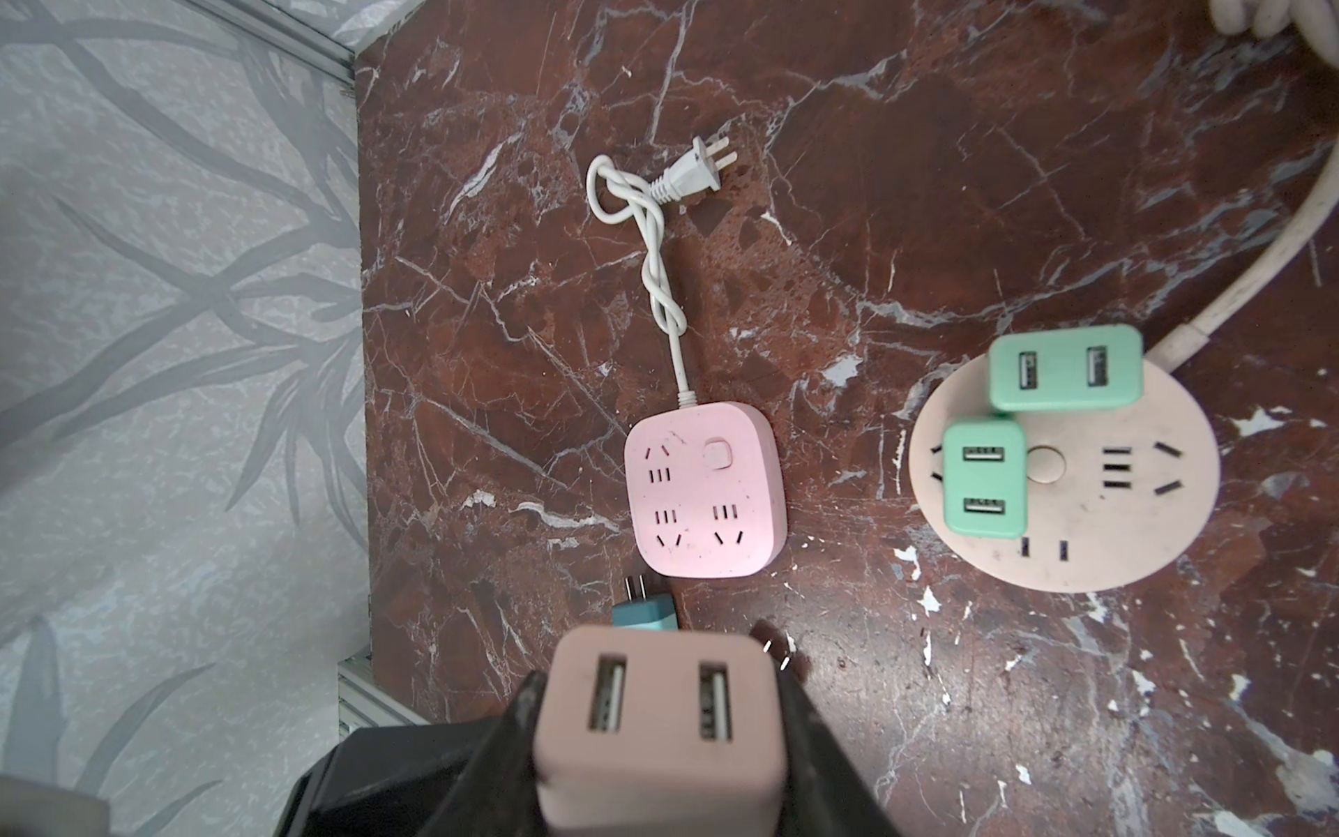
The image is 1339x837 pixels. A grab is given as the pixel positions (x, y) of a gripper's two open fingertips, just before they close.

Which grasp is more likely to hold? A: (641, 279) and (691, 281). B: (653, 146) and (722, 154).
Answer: A

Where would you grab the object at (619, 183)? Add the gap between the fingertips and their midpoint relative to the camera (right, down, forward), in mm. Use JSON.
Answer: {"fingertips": [[631, 249], [695, 263]], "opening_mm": 54, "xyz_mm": [7, -107, 326]}

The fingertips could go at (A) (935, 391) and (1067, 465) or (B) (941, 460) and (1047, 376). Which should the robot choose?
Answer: A

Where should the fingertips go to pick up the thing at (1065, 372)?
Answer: [[931, 395], [1059, 448]]

